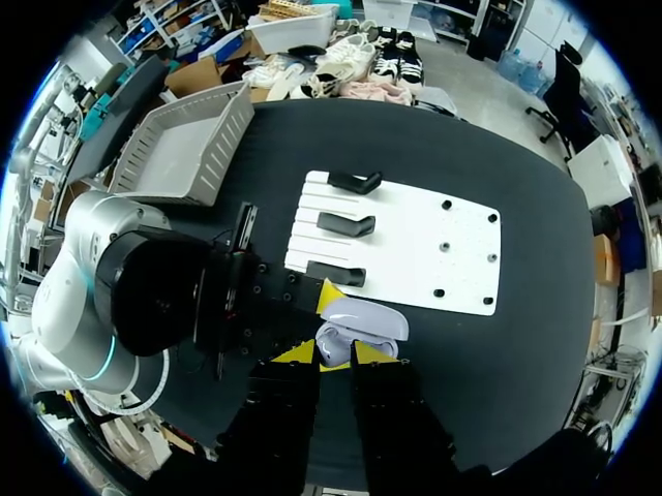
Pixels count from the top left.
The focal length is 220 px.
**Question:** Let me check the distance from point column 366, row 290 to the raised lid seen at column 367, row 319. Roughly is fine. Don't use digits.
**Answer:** Sixteen centimetres

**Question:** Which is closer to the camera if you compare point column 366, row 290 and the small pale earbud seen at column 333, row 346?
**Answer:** The small pale earbud seen at column 333, row 346

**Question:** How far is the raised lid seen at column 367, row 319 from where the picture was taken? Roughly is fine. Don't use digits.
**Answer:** Eleven centimetres

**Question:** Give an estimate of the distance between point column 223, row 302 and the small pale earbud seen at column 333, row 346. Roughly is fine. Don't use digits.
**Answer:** Eight centimetres

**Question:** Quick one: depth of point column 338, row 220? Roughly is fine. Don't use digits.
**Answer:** Twenty-five centimetres

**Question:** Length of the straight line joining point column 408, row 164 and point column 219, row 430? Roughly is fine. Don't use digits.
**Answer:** Fifty-four centimetres

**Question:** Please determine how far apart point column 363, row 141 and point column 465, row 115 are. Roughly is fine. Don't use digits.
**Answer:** One hundred fifty-five centimetres

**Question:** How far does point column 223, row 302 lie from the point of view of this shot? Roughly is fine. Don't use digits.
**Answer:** Thirteen centimetres

